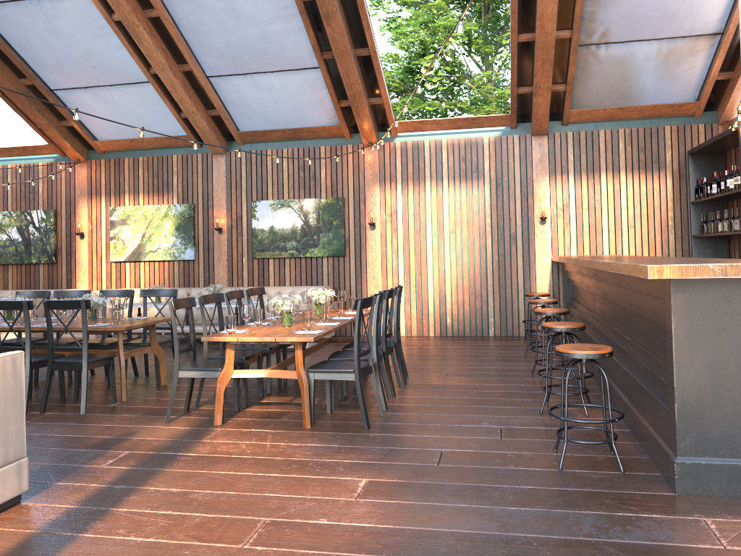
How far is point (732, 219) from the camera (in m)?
8.169
